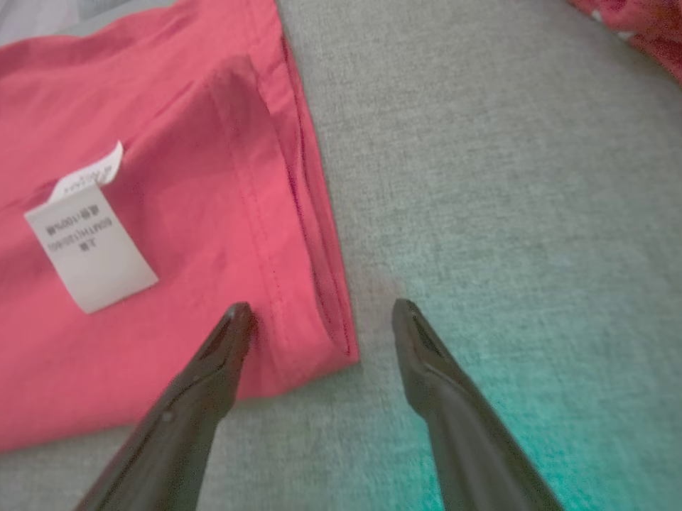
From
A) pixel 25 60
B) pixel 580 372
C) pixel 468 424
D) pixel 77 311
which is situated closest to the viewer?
pixel 468 424

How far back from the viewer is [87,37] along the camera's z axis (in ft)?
0.593

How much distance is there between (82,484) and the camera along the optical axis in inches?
3.69

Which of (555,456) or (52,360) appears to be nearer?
(555,456)

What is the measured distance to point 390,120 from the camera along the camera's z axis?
0.429 ft

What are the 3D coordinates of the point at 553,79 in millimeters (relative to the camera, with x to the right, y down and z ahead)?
(73, -60, 128)

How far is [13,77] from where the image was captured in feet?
0.584

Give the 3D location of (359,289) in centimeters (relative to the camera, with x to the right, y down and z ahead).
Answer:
(0.5, 1.0, 10.6)

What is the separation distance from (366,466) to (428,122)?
4.38 inches

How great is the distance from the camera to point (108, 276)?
0.104 metres

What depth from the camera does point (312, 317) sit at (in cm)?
9.5

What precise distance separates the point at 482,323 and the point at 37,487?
14.5 cm

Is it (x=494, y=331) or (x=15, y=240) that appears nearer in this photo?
(x=494, y=331)

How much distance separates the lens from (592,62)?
130mm

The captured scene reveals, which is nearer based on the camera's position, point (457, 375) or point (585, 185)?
point (457, 375)

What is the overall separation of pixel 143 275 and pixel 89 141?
0.269ft

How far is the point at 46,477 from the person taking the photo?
96 millimetres

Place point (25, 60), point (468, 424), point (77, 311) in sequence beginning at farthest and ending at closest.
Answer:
point (25, 60), point (77, 311), point (468, 424)

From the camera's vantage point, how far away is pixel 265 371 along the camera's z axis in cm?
9.6

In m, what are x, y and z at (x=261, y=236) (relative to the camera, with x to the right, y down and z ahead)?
(-0.025, -0.006, 0.111)

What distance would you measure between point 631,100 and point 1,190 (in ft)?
0.826

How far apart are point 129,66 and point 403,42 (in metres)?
0.130

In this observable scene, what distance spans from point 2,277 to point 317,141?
0.129m
